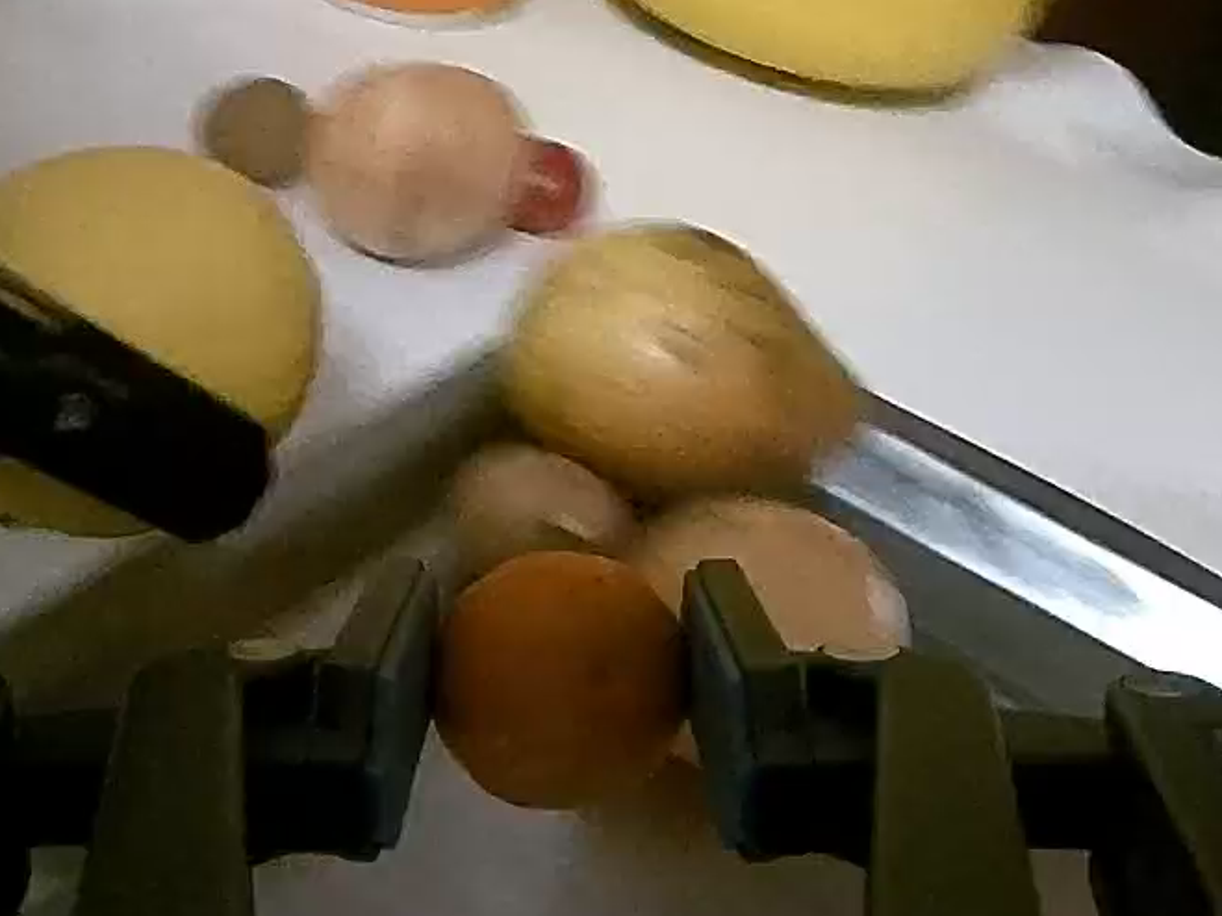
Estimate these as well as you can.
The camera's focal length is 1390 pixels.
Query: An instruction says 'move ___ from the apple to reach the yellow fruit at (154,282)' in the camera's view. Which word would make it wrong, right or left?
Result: Right.
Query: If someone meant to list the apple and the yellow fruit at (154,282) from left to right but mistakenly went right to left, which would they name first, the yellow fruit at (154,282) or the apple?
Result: The apple.
